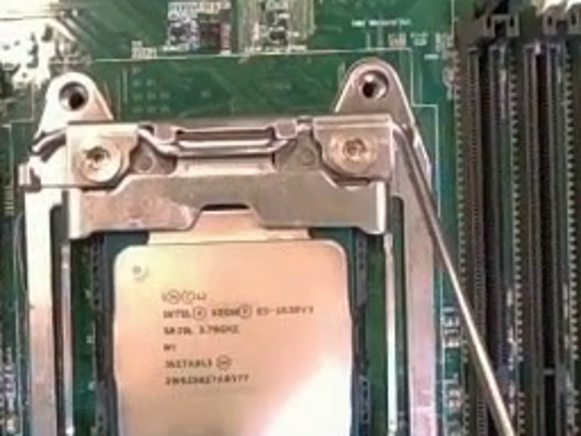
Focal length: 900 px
### dist the cpu at 228,346 to point 563,91 (m)? Round it.
0.08 m

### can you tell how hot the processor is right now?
No, its temperature can't be told from a photo.

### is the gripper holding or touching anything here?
No gripper is visible in the photo, so I can't see it holding or touching anything.

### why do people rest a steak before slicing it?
Resting helps the meat hold on to its juices, so less runs out when it's cut.

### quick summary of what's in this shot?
A close-up of an Intel Xeon processor seated in a metal socket frame on a green circuit board, with dark memory slots on the right.

